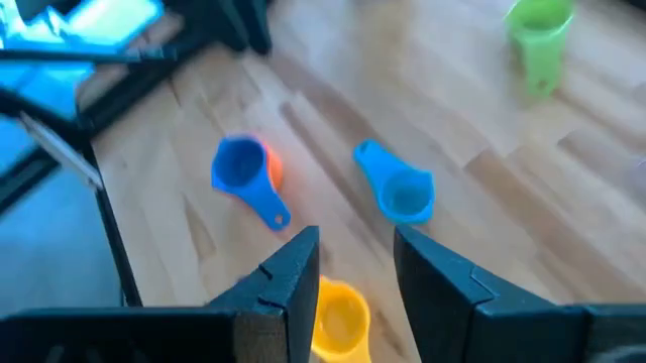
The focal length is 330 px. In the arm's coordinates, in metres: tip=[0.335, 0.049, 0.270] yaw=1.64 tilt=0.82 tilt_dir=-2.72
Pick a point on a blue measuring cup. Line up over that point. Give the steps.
Blue measuring cup: at (402, 186)
Spot straight below the gripper: (429, 294)
Offset right in the picture ≈ -0.016 m
Offset up in the picture ≈ 0.117 m
Picture right, in the arm's axes = (cos(yaw), sin(yaw)) = (cos(1.64), sin(1.64)) = (-0.069, 0.998)
Picture up, in the arm's axes = (-sin(yaw), cos(yaw)) = (-0.998, -0.069)
Move = offset right × picture right + offset up × picture up = -0.016 × (-0.069, 0.998) + 0.117 × (-0.998, -0.069) = (-0.116, -0.024) m
Goal = tip + move = (0.335, 0.049) + (-0.116, -0.024) = (0.219, 0.025) m
Distance to move = √((-0.116)² + (-0.024)²) = 0.118 m
Lined up before the move (within 0.02 m)? 0.118 ≥ 0.02, so no
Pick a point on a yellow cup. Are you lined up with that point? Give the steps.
Yellow cup: at (341, 322)
Spot straight below the gripper: (429, 294)
Offset right in the picture ≈ -0.096 m
Offset up in the picture ≈ -0.028 m
Picture right, in the arm's axes = (cos(yaw), sin(yaw)) = (cos(1.64), sin(1.64)) = (-0.069, 0.998)
Picture up, in the arm's axes = (-sin(yaw), cos(yaw)) = (-0.998, -0.069)
Move = offset right × picture right + offset up × picture up = -0.096 × (-0.069, 0.998) + (-0.028) × (-0.998, -0.069) = (0.035, -0.094) m
Goal = tip + move = (0.335, 0.049) + (0.035, -0.094) = (0.370, -0.045) m
Distance to move = √(0.035² + (-0.094)²) = 0.100 m
Lined up (within 0.02 m)? 0.100 ≥ 0.02, so no
